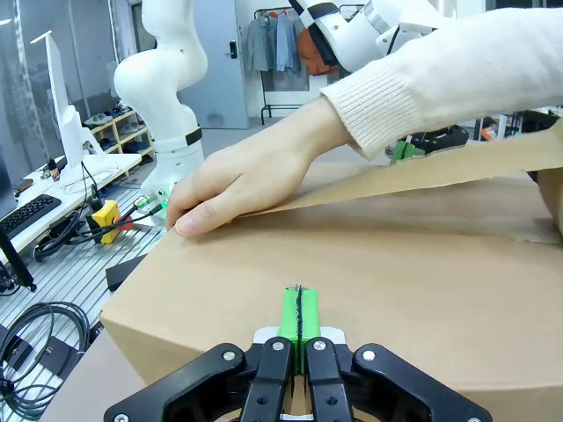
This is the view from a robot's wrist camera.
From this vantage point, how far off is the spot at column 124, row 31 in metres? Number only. 3.04
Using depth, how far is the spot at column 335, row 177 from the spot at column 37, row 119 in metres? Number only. 3.07
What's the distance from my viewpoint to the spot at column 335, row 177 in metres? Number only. 0.31
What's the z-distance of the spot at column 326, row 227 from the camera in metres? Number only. 0.24
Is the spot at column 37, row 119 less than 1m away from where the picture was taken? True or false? False.
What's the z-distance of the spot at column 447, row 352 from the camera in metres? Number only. 0.14
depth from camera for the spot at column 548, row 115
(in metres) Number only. 1.79
